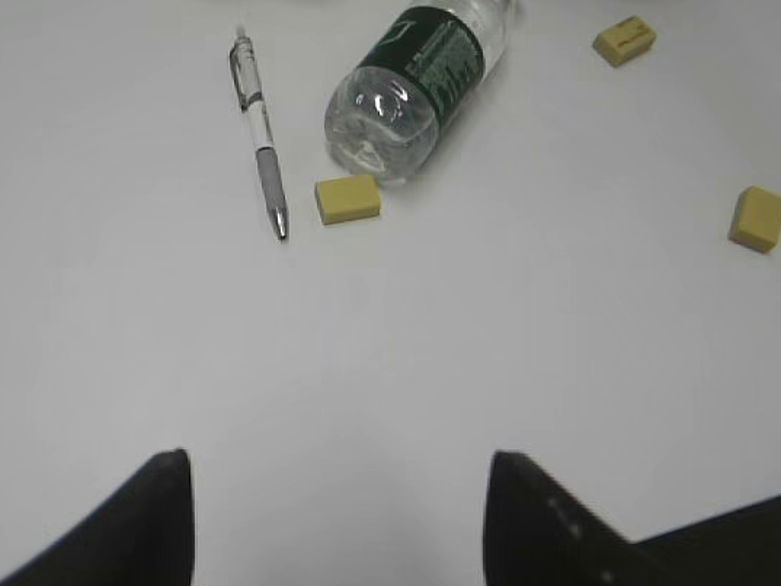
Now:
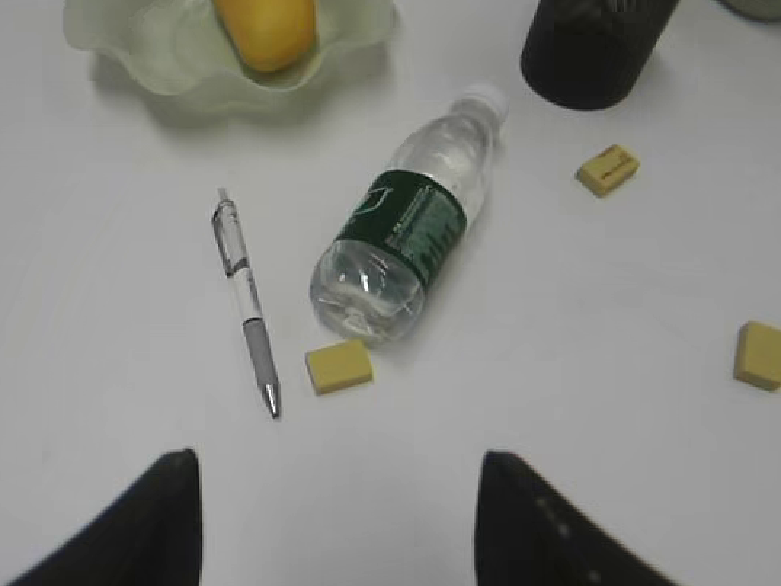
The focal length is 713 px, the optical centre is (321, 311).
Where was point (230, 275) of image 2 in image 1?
[244, 108]
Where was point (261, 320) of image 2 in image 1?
[272, 150]
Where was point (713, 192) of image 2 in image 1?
[725, 71]
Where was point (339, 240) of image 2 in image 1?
[359, 68]
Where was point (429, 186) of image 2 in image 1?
[452, 22]
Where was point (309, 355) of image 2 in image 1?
[318, 185]
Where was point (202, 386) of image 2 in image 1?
[212, 207]
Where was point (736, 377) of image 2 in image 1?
[731, 238]
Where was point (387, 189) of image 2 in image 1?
[410, 22]
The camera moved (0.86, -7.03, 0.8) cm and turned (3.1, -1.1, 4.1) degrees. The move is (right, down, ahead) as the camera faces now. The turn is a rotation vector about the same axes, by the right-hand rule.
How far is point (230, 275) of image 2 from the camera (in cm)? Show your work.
Same point in image 1: (244, 108)
Lens distortion: small
With the camera's turn undone = (244, 108) rotated by (-3.1, 1.1, -4.1) degrees = (246, 155)
Disparity in y = 155 − 275 = -120 px
Pixels from centre = 155 − 311 = -156 px
Depth = (focal length × move down − pixels from centre × move ahead) / disparity = (713 × (-7.03) − (-156) × 0.8) / (-120) = (-5012.39 − (-124.8)) / (-120) = -4887.59 / (-120) = 40.7 cm
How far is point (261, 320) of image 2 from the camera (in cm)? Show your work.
Same point in image 1: (272, 150)
Lens distortion: small
With the camera's turn undone = (272, 150) rotated by (-3.1, 1.1, -4.1) degrees = (276, 194)
Disparity in y = 194 − 320 = -126 px
Pixels from centre = 194 − 311 = -117 px
Depth = (focal length × move down − pixels from centre × move ahead) / disparity = (713 × (-7.03) − (-117) × 0.8) / (-126) = (-5012.39 − (-93.6)) / (-126) = -4918.79 / (-126) = 39.0 cm
